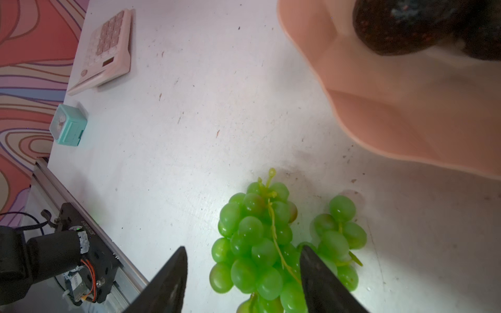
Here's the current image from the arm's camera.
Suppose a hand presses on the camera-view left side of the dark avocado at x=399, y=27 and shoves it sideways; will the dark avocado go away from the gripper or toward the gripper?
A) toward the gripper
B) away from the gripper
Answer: B) away from the gripper
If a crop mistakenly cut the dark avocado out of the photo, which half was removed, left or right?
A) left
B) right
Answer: B) right
